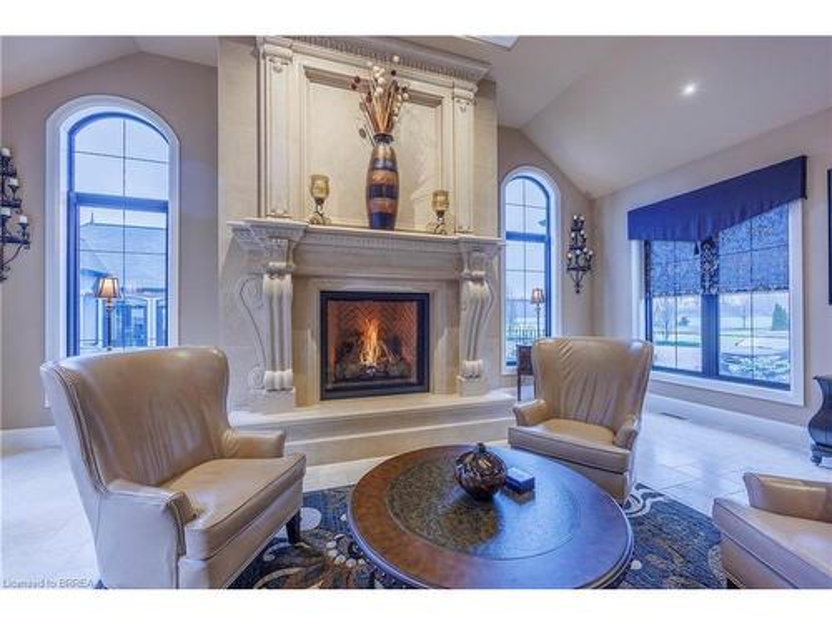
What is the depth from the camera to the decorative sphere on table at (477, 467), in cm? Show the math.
Edges: (460, 454), (498, 490)
Actual size across the view ≈ 20.1 cm
Apparent size = √((498 - 460)² + (490 - 454)²) = 52 px
Focal length ≈ 380 px
Distance from the camera = focal length × actual size / apparent size = 380 × 20.1 / 52 = 146.9 cm
